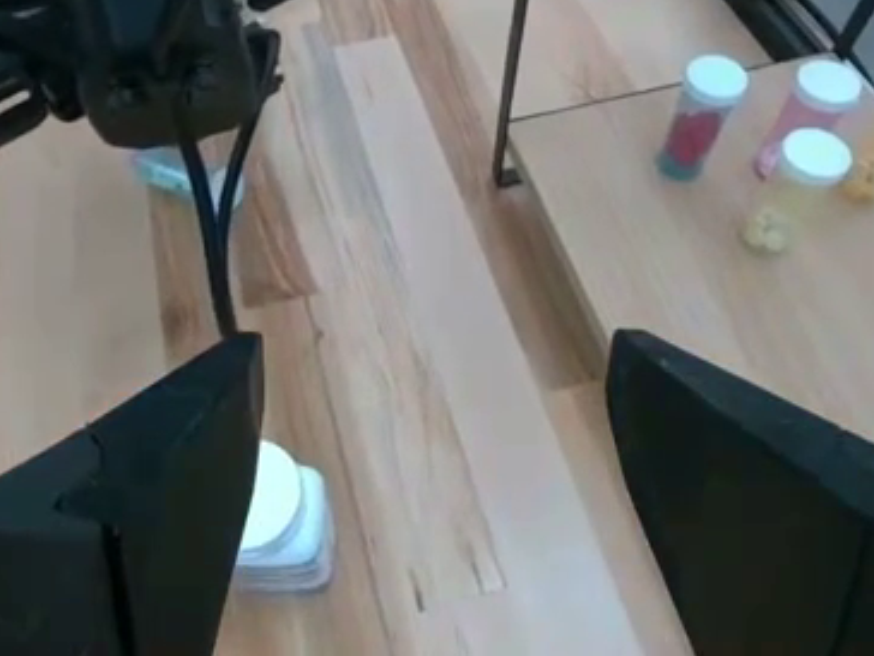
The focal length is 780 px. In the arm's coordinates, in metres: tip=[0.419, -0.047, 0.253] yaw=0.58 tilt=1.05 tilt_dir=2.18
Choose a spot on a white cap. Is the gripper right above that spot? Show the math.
White cap: pixel (815, 152)
Spot straight below the gripper: below the picture
Error right in the picture ~ 0.163 m
Error up in the picture ~ 0.173 m
Picture right, in the arm's axes = (cos(yaw), sin(yaw)) = (cos(0.58), sin(0.58)) = (0.836, 0.548)
Picture up, in the arm's axes = (-sin(yaw), cos(yaw)) = (-0.548, 0.836)
Move = error right * picture right + error up * picture up = 0.163 * (0.836, 0.548) + 0.173 * (-0.548, 0.836) = (0.041, 0.234) m
Target = tip + move = (0.419, -0.047) + (0.041, 0.234) = (0.460, 0.187) m
Length of the move = sqrt(0.041**2 + 0.234**2) = 0.238 m
Lined up (within 0.02 m)? 0.238 >= 0.02, so no
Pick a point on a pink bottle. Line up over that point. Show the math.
Pink bottle: pixel (824, 97)
Spot straight below the gripper: below the picture
Error right in the picture ~ 0.178 m
Error up in the picture ~ 0.204 m
Picture right, in the arm's axes = (cos(yaw), sin(yaw)) = (cos(0.58), sin(0.58)) = (0.836, 0.548)
Picture up, in the arm's axes = (-sin(yaw), cos(yaw)) = (-0.548, 0.836)
Move = error right * picture right + error up * picture up = 0.178 * (0.836, 0.548) + 0.204 * (-0.548, 0.836) = (0.037, 0.268) m
Target = tip + move = (0.419, -0.047) + (0.037, 0.268) = (0.456, 0.221) m
Length of the move = sqrt(0.037**2 + 0.268**2) = 0.271 m
Lined up to begin with (within 0.02 m)? 0.271 >= 0.02, so no
